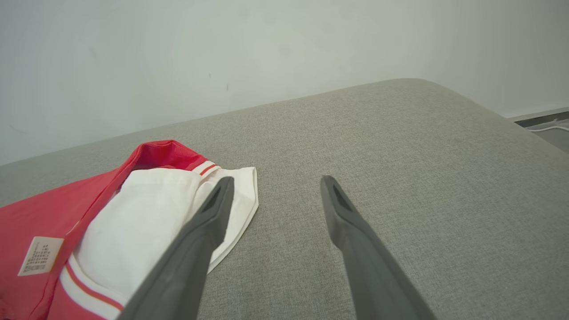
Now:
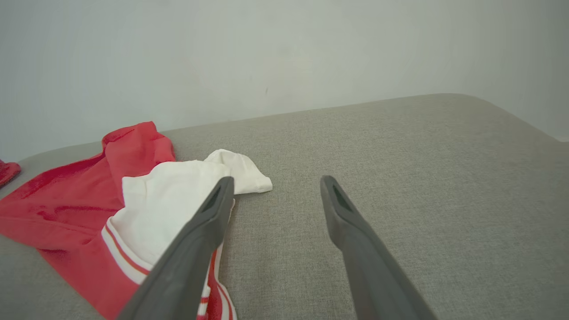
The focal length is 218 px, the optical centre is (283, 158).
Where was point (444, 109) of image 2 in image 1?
[396, 93]
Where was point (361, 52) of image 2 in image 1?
[317, 42]
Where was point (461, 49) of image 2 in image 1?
[411, 35]
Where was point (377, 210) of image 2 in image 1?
hidden
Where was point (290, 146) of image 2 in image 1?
[249, 140]
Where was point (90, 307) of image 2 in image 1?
out of view
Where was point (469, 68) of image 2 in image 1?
[420, 53]
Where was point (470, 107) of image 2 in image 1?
[420, 90]
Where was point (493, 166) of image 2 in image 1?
[438, 144]
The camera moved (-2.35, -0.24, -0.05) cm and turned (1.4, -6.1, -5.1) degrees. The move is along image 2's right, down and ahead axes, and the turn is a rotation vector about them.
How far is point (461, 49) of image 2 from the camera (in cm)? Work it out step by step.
Same point in image 1: (411, 35)
Lens distortion: too large to triangulate
Depth by eye ≈ 48.8 cm
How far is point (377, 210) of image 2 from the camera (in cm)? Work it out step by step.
Same point in image 1: hidden, so can't triangulate
Depth by eye ≈ 20.5 cm
